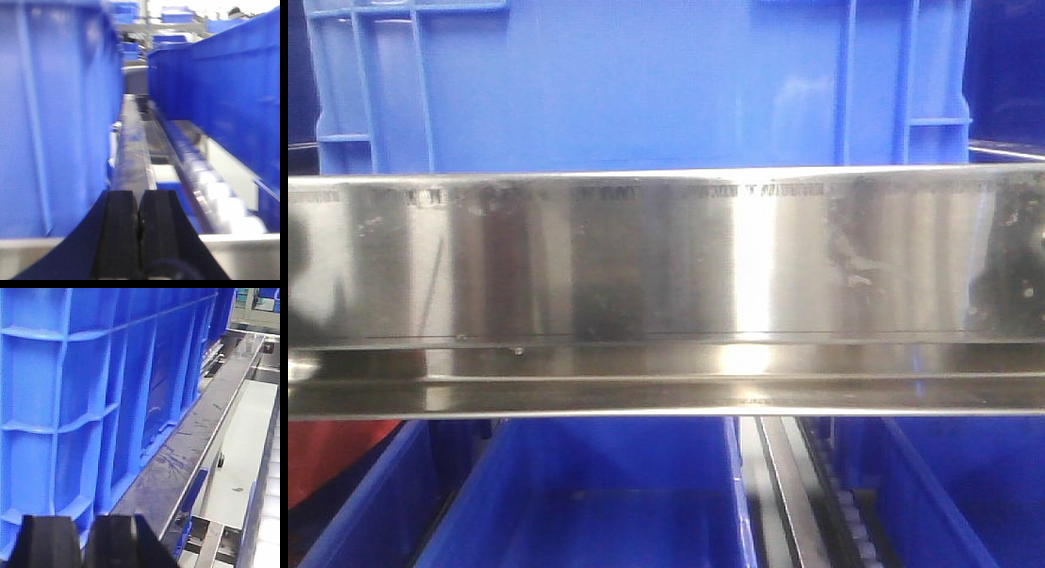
[INFO] measured depth of the ribbed blue box at (18, 354): 22.8 cm
[INFO] the ribbed blue box at (18, 354) distance from pixel (154, 288): 12.1 cm
[INFO] camera-to-pixel (220, 387) distance: 62.3 cm
[INFO] closer to viewer pixel (175, 333) vs pixel (124, 398): Pixel (124, 398)
[INFO] pixel (162, 493) z distance from camera: 35.5 cm
[INFO] depth reading for pixel (133, 312): 28.3 cm
